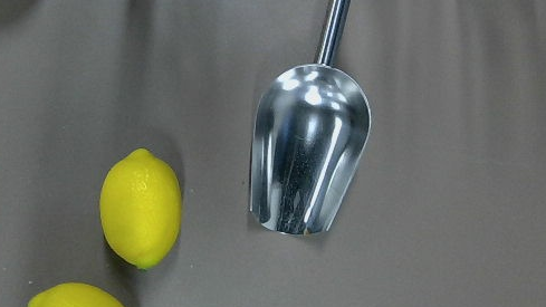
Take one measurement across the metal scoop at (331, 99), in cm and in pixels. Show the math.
Actual size ~ 8.4 cm
Opposite edges: (268, 89), (368, 105)
Apparent size = sqrt((368 - 268)**2 + (105 - 89)**2) = 101 px
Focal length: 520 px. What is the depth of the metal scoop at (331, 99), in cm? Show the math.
Distance = focal length * actual size / apparent size = 520 * 8.4 / 101 = 43.2 cm
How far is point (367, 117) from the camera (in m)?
0.436
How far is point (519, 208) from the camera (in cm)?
47.0
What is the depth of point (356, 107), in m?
0.435
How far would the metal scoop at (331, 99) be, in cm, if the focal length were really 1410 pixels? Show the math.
Distance = focal length * actual size / apparent size = 1410 * 8.4 / 101 = 117.3 cm
